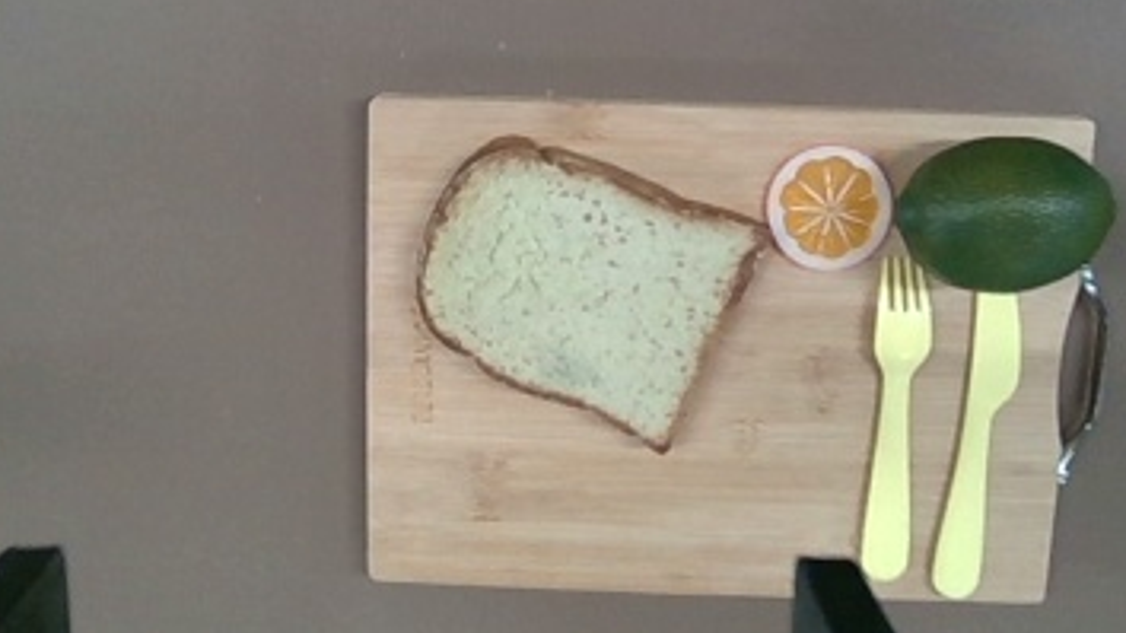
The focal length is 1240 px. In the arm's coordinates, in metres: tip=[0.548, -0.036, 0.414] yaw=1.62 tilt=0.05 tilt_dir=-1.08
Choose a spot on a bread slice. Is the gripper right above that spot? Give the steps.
Bread slice: at (590, 284)
Going straight down, the gripper lands at: (528, 150)
Gap right in the picture ≈ 0.028 m
Gap up in the picture ≈ -0.062 m
Picture right, in the arm's axes = (cos(yaw), sin(yaw)) = (cos(1.62), sin(1.62)) = (-0.049, 0.999)
Picture up, in the arm's axes = (-sin(yaw), cos(yaw)) = (-0.999, -0.049)
Move = gap right * picture right + gap up * picture up = 0.028 * (-0.049, 0.999) + (-0.062) * (-0.999, -0.049) = (0.061, 0.031) m
Target = tip + move = (0.548, -0.036) + (0.061, 0.031) = (0.609, -0.005) m
Length of the move = sqrt(0.061^2 + 0.031^2) = 0.068 m
Lined up (within 0.02 m)? 0.068 >= 0.02, so no
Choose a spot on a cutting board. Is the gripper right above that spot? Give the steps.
Cutting board: at (497, 485)
Going straight down, the gripper lands at: (528, 150)
Gap right in the picture ≈ -0.016 m
Gap up in the picture ≈ -0.163 m
Picture right, in the arm's axes = (cos(yaw), sin(yaw)) = (cos(1.62), sin(1.62)) = (-0.049, 0.999)
Picture up, in the arm's axes = (-sin(yaw), cos(yaw)) = (-0.999, -0.049)
Move = gap right * picture right + gap up * picture up = -0.016 * (-0.049, 0.999) + (-0.163) * (-0.999, -0.049) = (0.164, -0.008) m
Target = tip + move = (0.548, -0.036) + (0.164, -0.008) = (0.712, -0.044) m
Length of the move = sqrt(0.164^2 + (-0.008)^2) = 0.164 m
Lined up (within 0.02 m)? 0.164 >= 0.02, so no
